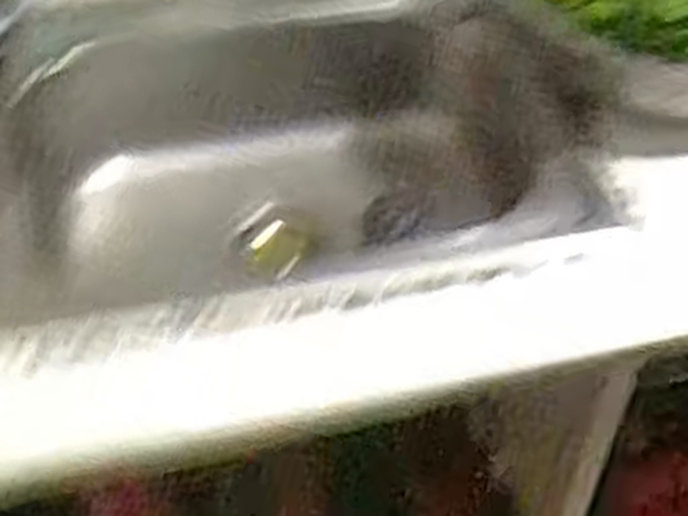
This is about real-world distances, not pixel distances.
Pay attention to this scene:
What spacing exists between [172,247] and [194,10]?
0.233 m

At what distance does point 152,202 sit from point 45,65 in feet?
0.535

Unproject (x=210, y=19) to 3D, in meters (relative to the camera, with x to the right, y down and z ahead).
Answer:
(-0.131, -0.235, 1.085)

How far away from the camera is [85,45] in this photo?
3.495ft

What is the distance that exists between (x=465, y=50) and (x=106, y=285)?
0.419m

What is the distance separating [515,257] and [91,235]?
1.355 ft

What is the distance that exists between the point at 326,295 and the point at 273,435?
0.109m

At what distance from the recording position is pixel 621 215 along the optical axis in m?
0.908

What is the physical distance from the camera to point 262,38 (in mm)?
1095

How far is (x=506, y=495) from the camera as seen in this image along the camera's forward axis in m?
1.393

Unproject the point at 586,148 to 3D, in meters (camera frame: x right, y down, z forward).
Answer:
(0.209, -0.094, 0.937)

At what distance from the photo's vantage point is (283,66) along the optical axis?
1124mm

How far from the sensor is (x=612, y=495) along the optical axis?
1406 millimetres

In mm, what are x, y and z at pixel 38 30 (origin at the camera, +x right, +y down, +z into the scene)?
(-285, -213, 1045)

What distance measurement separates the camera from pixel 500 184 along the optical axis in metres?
0.968

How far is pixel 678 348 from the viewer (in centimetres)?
82.4

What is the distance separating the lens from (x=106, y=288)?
106.5 cm

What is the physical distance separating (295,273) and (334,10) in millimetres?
262
